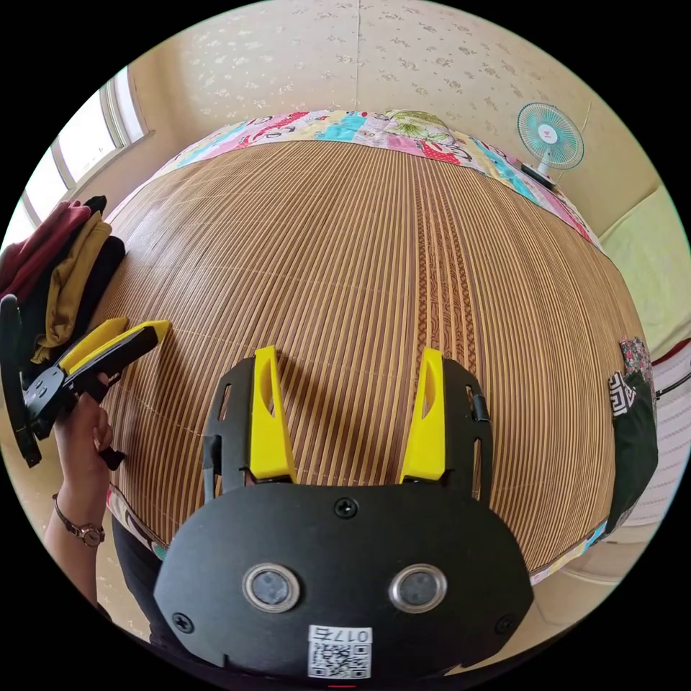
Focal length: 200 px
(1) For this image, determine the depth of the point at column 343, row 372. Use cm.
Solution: approx. 16.7 cm
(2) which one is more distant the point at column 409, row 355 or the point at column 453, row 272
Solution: the point at column 453, row 272
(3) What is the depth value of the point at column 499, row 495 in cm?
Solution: approx. 12.9 cm
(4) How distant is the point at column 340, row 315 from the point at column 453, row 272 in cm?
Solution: approx. 15.2 cm
